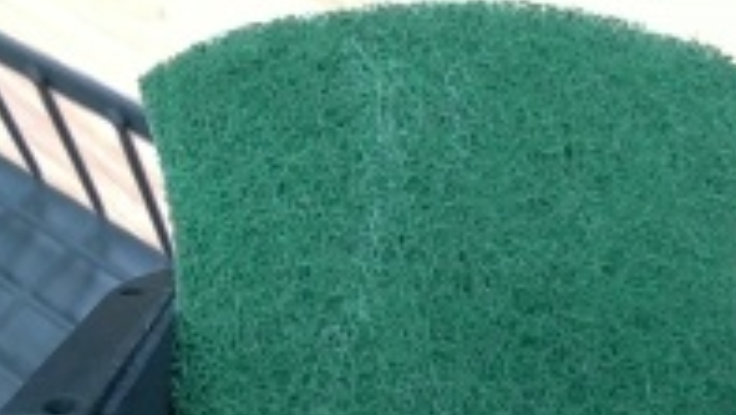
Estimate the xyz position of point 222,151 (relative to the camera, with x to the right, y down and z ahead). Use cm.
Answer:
(-1.6, -0.6, 9.0)

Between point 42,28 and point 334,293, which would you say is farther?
point 42,28

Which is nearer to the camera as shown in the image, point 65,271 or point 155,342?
point 155,342

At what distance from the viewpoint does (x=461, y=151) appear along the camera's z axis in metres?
0.087

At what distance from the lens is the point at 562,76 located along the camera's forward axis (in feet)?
0.299

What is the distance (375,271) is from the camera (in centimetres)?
8.2

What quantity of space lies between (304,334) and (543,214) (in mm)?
28

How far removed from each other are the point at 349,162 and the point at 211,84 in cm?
1.9

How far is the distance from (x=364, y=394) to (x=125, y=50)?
1.018 ft

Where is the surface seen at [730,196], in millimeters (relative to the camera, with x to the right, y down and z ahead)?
(40, -1, 89)

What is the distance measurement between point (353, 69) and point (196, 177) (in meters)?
0.021

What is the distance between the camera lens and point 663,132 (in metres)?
0.089

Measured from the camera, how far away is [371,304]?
0.081 m

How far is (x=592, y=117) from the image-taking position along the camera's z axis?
0.089 m

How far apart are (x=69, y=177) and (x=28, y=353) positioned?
0.094 meters

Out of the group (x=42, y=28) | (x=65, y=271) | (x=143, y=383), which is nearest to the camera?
(x=143, y=383)

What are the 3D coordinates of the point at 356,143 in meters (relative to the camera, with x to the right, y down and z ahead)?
(-0.001, -0.007, 0.088)

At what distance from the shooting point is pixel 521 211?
8.4cm

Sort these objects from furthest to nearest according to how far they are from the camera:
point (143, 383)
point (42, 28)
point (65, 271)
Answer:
1. point (42, 28)
2. point (65, 271)
3. point (143, 383)

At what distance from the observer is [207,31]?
14.31 inches

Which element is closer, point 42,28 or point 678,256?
point 678,256

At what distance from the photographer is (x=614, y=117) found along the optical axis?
0.089 meters
